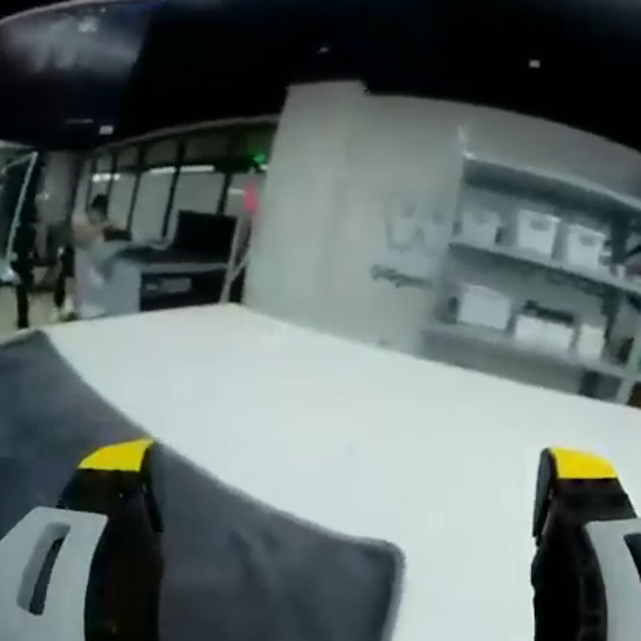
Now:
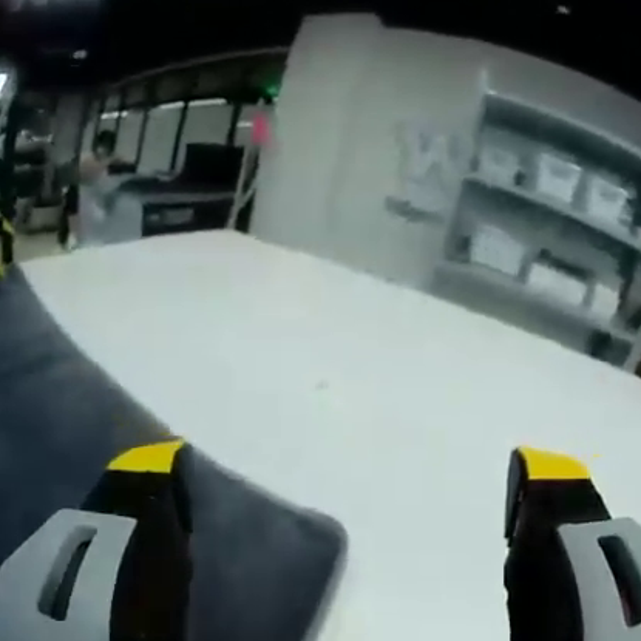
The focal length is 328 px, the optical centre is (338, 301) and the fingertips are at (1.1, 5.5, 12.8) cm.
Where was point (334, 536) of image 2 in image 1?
[391, 561]
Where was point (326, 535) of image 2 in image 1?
[384, 561]
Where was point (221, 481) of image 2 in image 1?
[284, 524]
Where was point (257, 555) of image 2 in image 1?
[326, 583]
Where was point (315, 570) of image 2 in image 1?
[377, 592]
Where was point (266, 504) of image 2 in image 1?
[326, 539]
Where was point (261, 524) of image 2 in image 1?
[328, 556]
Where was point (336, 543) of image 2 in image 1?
[393, 567]
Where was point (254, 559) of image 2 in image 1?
[324, 587]
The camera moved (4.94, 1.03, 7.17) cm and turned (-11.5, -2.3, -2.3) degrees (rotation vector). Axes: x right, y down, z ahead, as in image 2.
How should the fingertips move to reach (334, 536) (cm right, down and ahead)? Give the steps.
In image 1: (391, 561)
Lens distortion: too large to triangulate
Depth by eye ≈ 19.5 cm
Right of the camera ≈ -0.3 cm
Down from the camera ≈ 17.3 cm
From the fingertips = (right, down, depth) − fingertips = (-0.3, 17.3, 19.5) − (1.1, 5.5, 12.8) = (-1.4, 11.8, 6.7) cm
Between the fingers? no
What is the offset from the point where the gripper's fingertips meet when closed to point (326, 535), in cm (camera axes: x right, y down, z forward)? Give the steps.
In image 1: (384, 561)
Lens distortion: too large to triangulate
Depth by eye ≈ 19.6 cm
Right of the camera ≈ -0.9 cm
Down from the camera ≈ 17.2 cm
From the fingertips = (right, down, depth) − fingertips = (-0.9, 17.2, 19.6) − (1.1, 5.5, 12.8) = (-2.0, 11.7, 6.8) cm
Between the fingers? no
